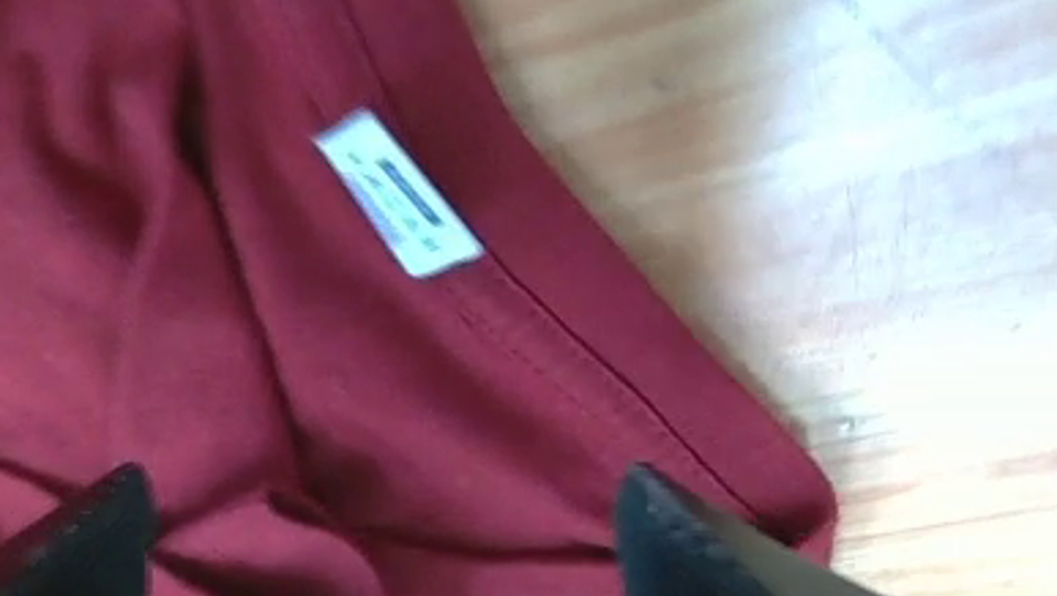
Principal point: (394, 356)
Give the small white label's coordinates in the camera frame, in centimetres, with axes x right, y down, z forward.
(0.0, -2.4, 15.9)

